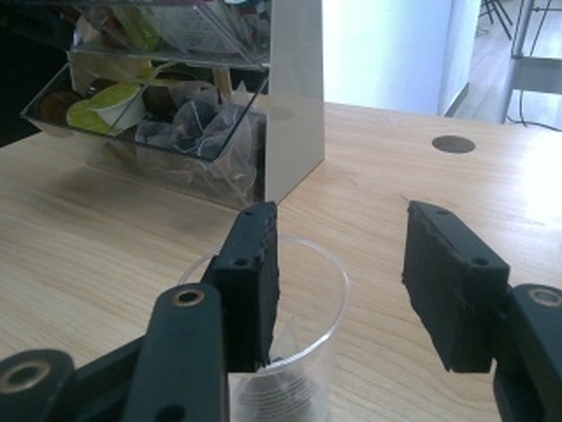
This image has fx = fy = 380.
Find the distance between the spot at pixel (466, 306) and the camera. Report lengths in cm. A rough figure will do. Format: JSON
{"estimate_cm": 7}
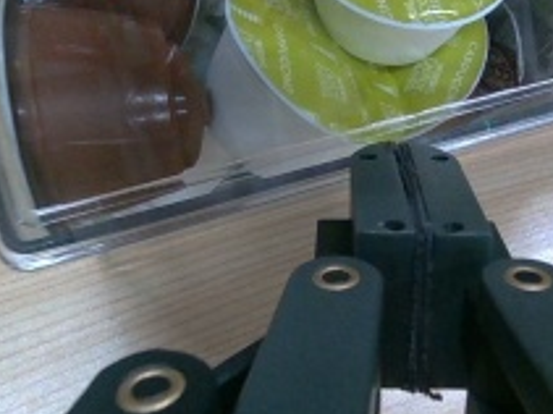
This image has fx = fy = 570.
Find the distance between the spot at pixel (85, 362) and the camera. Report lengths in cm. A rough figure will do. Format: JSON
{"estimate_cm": 17}
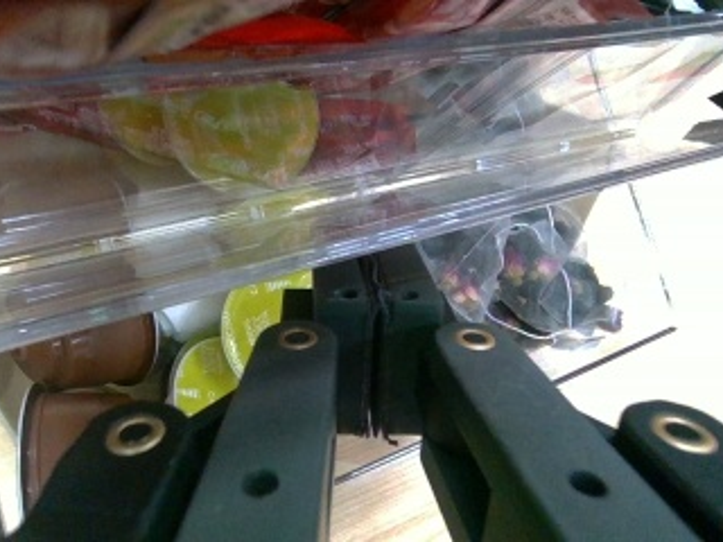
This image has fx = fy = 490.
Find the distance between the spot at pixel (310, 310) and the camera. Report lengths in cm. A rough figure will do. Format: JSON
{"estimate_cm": 9}
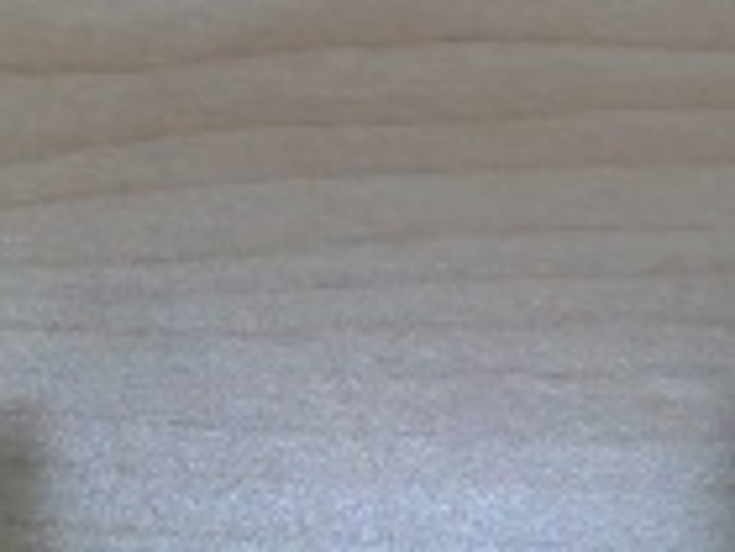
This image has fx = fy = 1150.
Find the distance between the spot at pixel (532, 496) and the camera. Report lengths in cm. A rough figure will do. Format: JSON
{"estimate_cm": 11}
